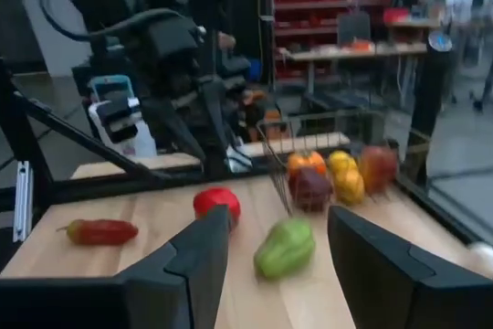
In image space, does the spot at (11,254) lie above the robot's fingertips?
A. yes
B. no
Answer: B
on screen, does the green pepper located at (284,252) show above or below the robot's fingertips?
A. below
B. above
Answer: A
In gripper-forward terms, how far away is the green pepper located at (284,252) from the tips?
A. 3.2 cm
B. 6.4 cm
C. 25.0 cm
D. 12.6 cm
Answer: C
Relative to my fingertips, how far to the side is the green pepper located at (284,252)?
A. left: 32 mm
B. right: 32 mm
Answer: B
